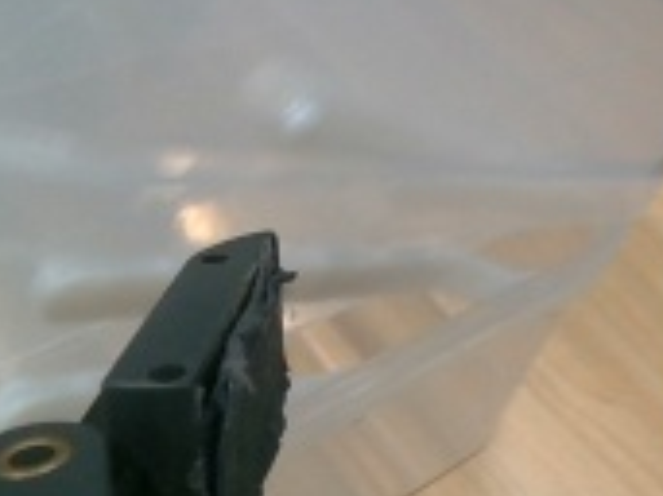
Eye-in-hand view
- Figure out whether the surface at (525, 311) or the surface at (618, 424) is nearer the camera.
- The surface at (525, 311) is nearer the lens.
- Find the distance between the surface at (614, 311) and the camera.
- About 31.6 cm from the camera.
- how far the surface at (525, 311) from the surface at (618, 424)
- ~11.7 cm
- Along the viewing direction, how far away is the surface at (560, 381)?
- It's about 29.3 cm away.
- The surface at (343, 323) or the surface at (502, 393): which one is nearer the camera?
- The nearer one is the surface at (502, 393).
- Please tell me the depth of the surface at (630, 463) as seen from the camera.
- 27.4 cm, roughly.
